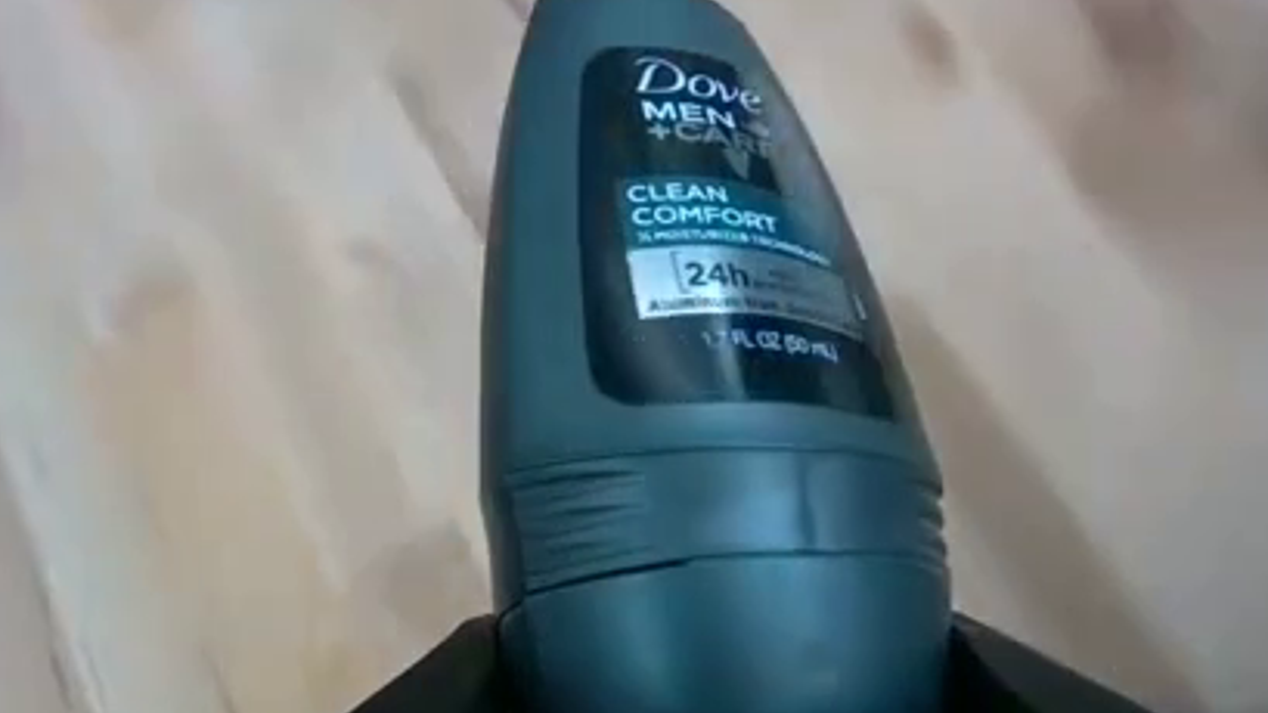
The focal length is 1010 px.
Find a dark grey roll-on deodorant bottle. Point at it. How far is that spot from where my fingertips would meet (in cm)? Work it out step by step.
Where the fingertips would meet: pixel (737, 670), depth ~ 10.9 cm
Dark grey roll-on deodorant bottle: pixel (708, 413), depth ~ 9.1 cm
Ahead = object depth - fingertip depth = 9.1 - 10.9 = -1.8 cm
Right of the fingertips ~ -0.4 cm
Down from the fingertips ~ -2.6 cm
Distance = sqrt(ahead**2 + right**2 + down**2) = sqrt((-1.8)**2 + (-0.4)**2 + (-2.6)**2) = 3.2 cm
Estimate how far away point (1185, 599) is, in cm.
21.3
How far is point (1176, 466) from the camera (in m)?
0.217
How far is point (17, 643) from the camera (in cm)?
31.7
